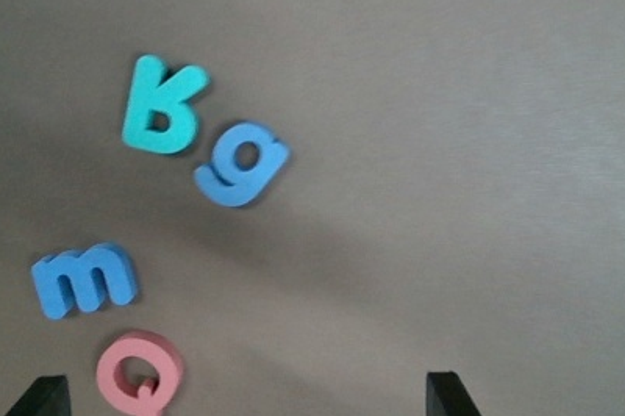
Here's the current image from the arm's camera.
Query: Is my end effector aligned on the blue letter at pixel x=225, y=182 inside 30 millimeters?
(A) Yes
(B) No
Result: (B)
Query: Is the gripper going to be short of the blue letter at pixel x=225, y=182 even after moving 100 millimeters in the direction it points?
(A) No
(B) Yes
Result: (A)
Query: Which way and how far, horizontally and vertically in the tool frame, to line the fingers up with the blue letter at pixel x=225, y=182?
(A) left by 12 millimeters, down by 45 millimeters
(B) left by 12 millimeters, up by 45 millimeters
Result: (B)
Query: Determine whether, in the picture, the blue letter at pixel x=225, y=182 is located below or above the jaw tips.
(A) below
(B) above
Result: (B)
